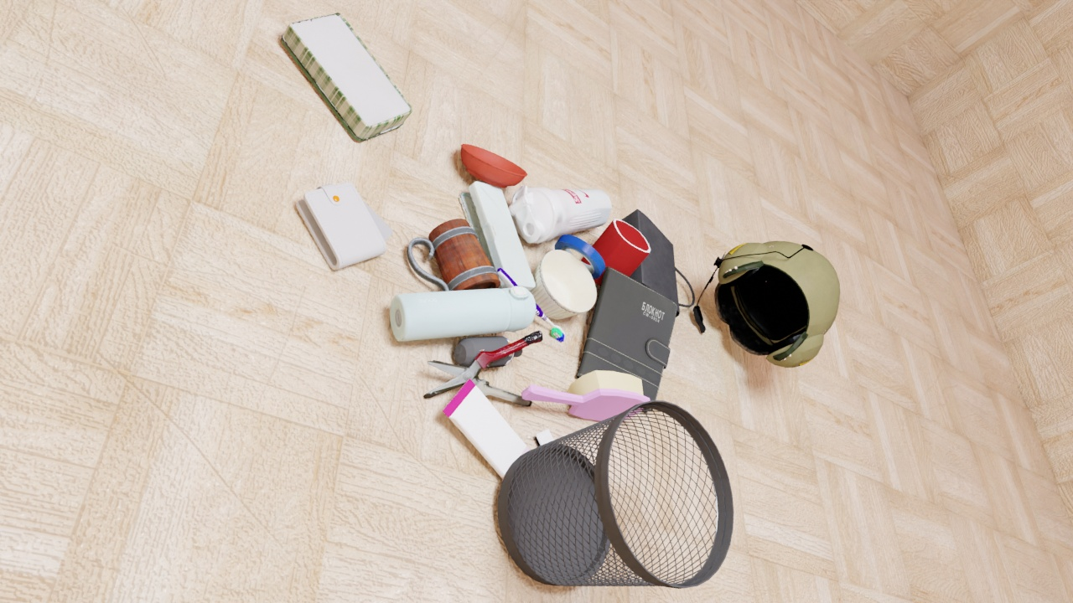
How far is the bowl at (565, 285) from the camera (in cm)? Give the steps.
Edges: (560, 249), (560, 320)
True size across the line of sight: about 11.7 cm
Size in the image = 320 - 249 = 71 px
Focal length: about 770 px
Distance from the camera = focal length * true size / size in the image = 770 * 11.7 / 71 = 126.9 cm
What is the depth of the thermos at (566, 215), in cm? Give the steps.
Edges: (509, 208), (610, 213)
True size across the line of sight: about 18.0 cm
Size in the image = sqrt((610 - 509)^2 + (213 - 208)^2) = 101 px
Distance from the camera = focal length * true size / size in the image = 770 * 18.0 / 101 = 137.2 cm
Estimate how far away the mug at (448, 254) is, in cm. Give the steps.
Edges: (411, 269), (498, 269)
True size across the line of sight: about 12.9 cm
Size in the image = 498 - 411 = 87 px
Distance from the camera = focal length * true size / size in the image = 770 * 12.9 / 87 = 114.2 cm
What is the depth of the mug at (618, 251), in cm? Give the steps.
Edges: (602, 232), (641, 263)
True size across the line of sight: about 9.0 cm
Size in the image = sqrt((641 - 602)^2 + (263 - 232)^2) = 50 px
Distance from the camera = focal length * true size / size in the image = 770 * 9.0 / 50 = 138.6 cm
